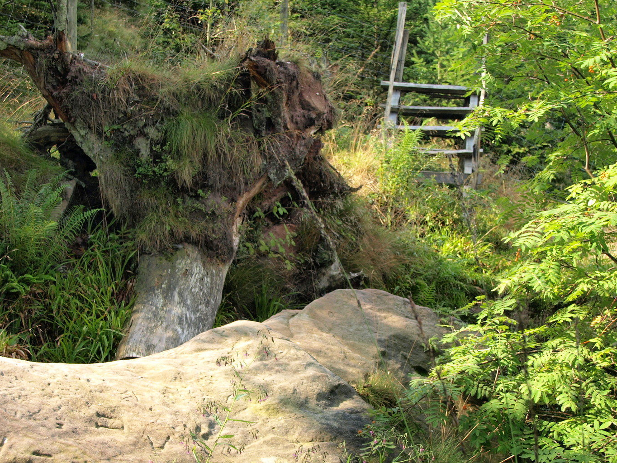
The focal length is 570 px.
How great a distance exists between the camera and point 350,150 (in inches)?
336

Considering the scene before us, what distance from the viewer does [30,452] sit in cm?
187

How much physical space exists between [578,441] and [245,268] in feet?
10.4

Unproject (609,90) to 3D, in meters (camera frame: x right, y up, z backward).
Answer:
(1.63, 0.76, -3.13)

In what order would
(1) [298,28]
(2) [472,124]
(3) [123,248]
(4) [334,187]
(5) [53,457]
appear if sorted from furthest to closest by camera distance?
(1) [298,28]
(4) [334,187]
(3) [123,248]
(2) [472,124]
(5) [53,457]

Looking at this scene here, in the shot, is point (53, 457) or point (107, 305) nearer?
point (53, 457)

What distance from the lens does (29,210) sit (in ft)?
12.9

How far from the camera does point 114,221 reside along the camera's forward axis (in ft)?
15.2

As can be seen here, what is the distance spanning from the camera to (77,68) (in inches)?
180

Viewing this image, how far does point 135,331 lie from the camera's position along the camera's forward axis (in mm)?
3945

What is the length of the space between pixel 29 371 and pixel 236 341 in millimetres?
1037

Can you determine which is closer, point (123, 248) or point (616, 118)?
point (616, 118)

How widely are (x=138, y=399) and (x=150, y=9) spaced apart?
6.19 m

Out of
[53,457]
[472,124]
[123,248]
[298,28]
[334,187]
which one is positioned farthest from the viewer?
[298,28]

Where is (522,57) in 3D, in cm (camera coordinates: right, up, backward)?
(134, 109, -362)

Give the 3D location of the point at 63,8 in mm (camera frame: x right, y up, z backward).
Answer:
(-2850, 2594, -6611)

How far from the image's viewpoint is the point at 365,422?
2707mm

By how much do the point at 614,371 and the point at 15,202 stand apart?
417 centimetres

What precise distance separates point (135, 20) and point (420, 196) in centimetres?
476

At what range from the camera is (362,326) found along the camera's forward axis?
13.3 ft

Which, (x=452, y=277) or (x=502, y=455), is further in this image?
(x=452, y=277)

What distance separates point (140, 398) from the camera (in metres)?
2.36

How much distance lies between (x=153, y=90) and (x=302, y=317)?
2243 millimetres
